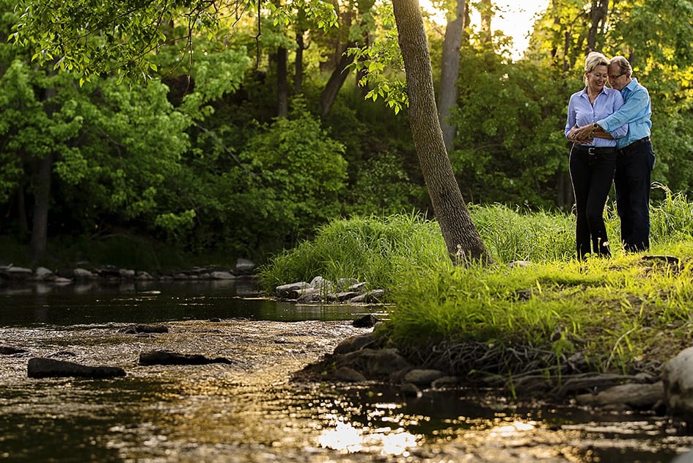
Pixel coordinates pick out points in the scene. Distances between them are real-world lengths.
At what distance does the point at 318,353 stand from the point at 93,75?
239 inches

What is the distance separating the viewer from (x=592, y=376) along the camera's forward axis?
255 inches

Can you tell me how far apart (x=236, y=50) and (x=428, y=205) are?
7.04 m

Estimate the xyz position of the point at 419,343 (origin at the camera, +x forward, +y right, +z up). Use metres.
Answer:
(7.64, 0.52, -0.79)

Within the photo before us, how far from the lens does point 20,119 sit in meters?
25.9

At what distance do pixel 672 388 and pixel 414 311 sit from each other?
2530 millimetres

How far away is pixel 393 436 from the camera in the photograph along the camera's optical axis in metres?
5.23

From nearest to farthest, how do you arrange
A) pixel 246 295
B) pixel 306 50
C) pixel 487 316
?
pixel 487 316, pixel 246 295, pixel 306 50

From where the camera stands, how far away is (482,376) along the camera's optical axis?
6975mm

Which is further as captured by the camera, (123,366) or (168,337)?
(168,337)

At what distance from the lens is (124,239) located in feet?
95.5

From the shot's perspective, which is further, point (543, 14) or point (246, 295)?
point (543, 14)

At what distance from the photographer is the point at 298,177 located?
29537mm

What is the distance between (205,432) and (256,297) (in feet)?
42.3

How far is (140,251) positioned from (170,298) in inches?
439

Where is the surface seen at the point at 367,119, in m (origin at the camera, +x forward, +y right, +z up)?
(35.54, 0.70, 3.65)

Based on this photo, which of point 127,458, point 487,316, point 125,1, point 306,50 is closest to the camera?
point 127,458

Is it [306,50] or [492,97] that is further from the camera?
[306,50]

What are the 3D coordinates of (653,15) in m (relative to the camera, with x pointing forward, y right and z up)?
(26.14, 7.43, 5.21)

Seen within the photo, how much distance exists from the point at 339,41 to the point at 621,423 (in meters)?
28.7

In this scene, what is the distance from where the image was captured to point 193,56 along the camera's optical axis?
1098 inches

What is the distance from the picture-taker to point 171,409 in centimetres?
601

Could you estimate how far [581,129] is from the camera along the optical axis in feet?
33.2
